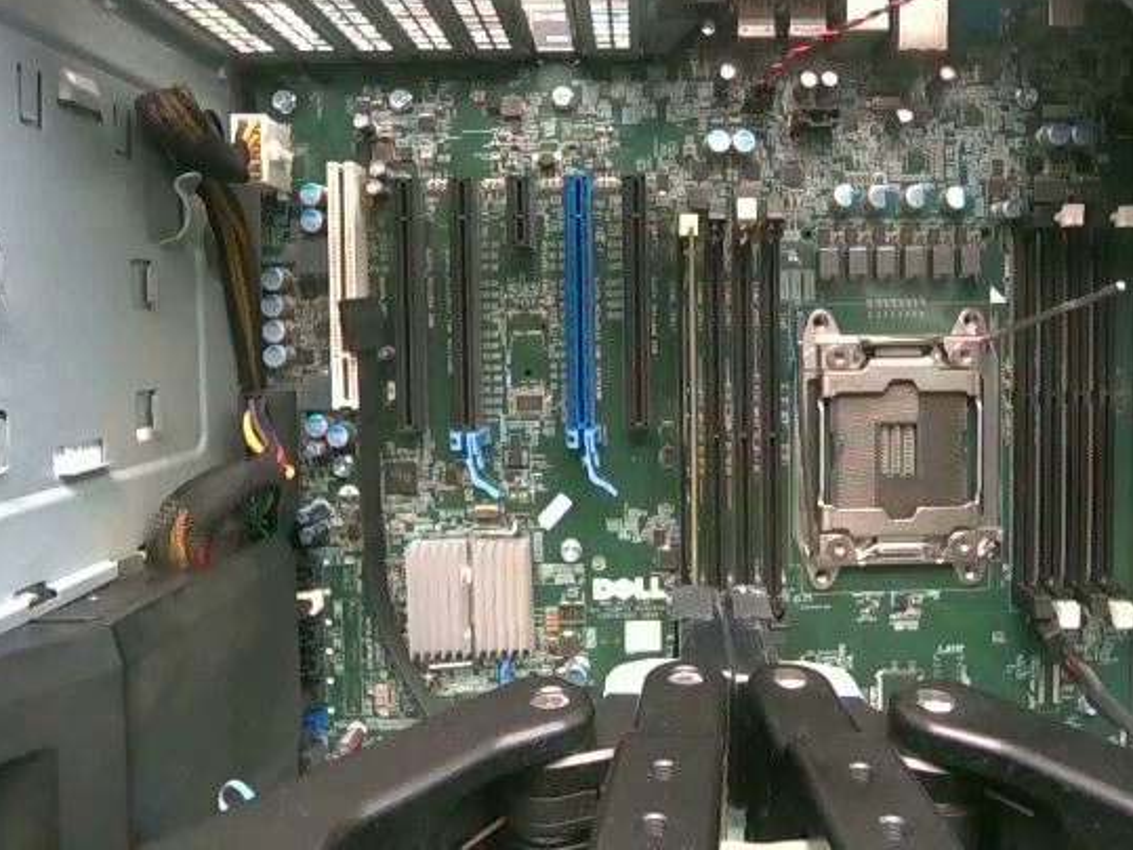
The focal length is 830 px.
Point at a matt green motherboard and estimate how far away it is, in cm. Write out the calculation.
Position in the image: (698, 293)
Edge pixels: (274, 380), (1132, 359)
Size in the image = sqrt((1132 - 274)**2 + (380 - 359)**2) = 858 px
Actual size ~ 31.9 cm
Depth = focal length * actual size / size in the image = 830 * 31.9 / 858 = 30.9 cm
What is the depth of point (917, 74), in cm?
30.4
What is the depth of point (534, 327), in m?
0.304
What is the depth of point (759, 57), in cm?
30.2
